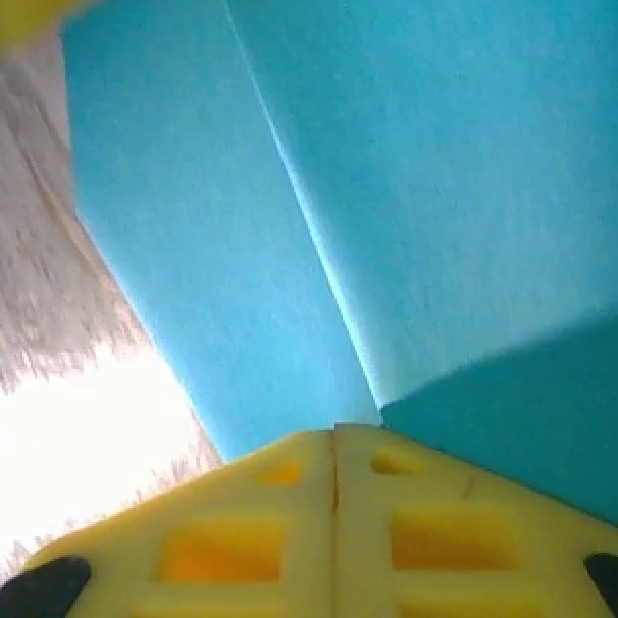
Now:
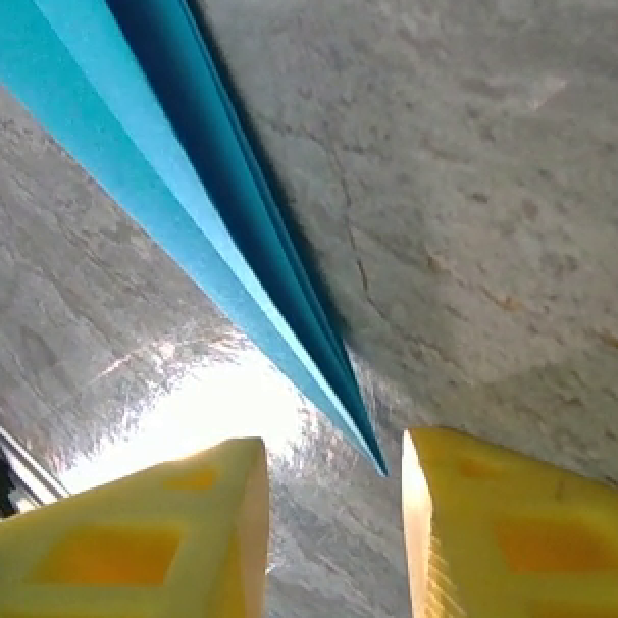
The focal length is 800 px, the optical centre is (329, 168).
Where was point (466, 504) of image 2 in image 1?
on the gripper
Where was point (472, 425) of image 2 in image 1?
moved
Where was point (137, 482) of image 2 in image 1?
on the gripper
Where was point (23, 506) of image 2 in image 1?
out of view
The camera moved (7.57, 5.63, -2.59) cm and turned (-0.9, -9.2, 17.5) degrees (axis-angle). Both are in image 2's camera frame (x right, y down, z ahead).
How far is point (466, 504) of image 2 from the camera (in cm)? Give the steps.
In image 1: it moves with the camera, so can't triangulate
Depth ≈ 7.2 cm
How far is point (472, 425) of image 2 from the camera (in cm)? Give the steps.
In image 1: it moved, so can't triangulate
Depth ≈ 8.6 cm
